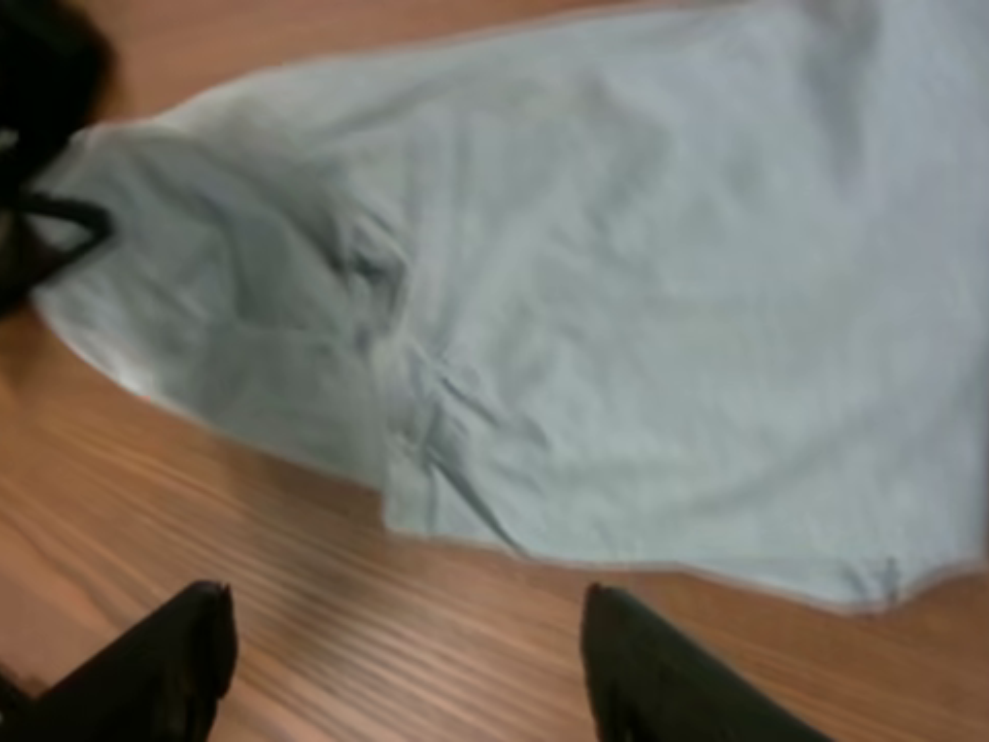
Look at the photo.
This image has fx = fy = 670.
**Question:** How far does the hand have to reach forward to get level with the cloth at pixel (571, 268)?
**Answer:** 20.3 cm.

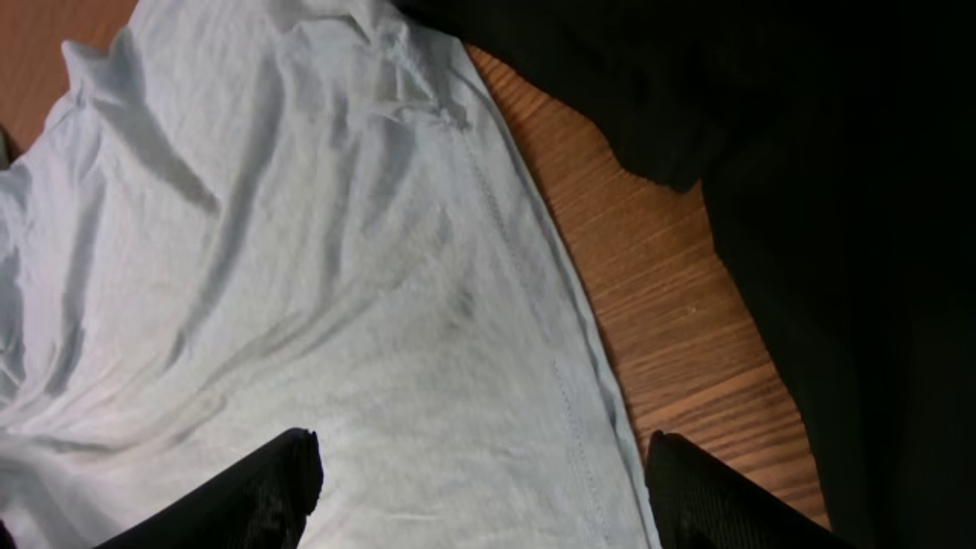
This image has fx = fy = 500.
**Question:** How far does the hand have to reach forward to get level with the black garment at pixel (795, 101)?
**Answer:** 6.3 cm.

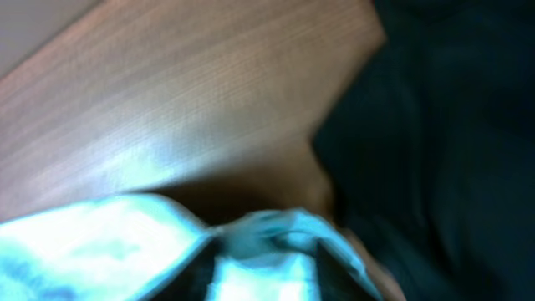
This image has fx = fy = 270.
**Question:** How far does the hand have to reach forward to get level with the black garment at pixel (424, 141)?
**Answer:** 14.9 cm.

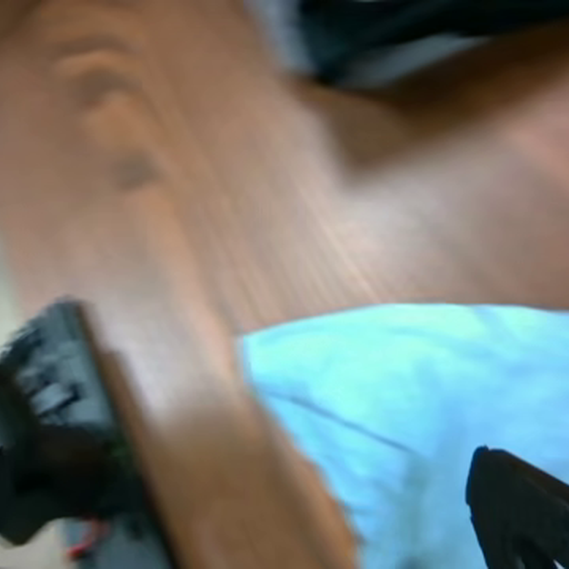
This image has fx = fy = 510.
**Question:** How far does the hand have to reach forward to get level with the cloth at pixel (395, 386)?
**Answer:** 20.7 cm.

